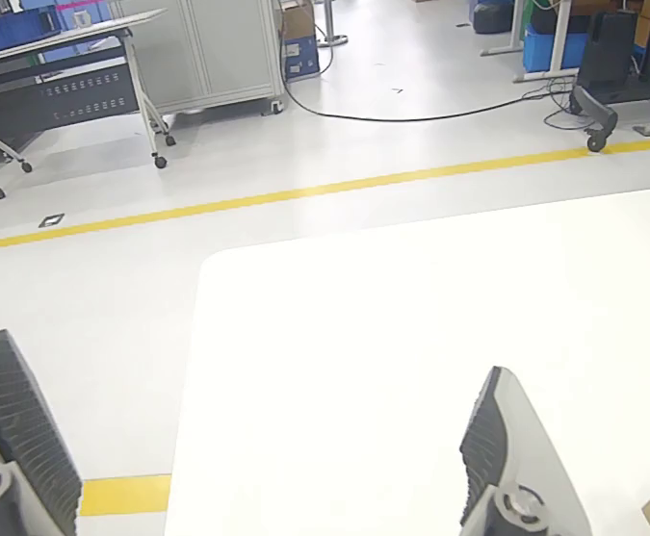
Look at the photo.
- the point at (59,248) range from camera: 82.2 inches
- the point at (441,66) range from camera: 140.1 inches
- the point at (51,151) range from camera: 129.1 inches
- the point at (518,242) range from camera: 19.3 inches
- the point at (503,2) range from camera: 174.1 inches
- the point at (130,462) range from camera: 44.0 inches
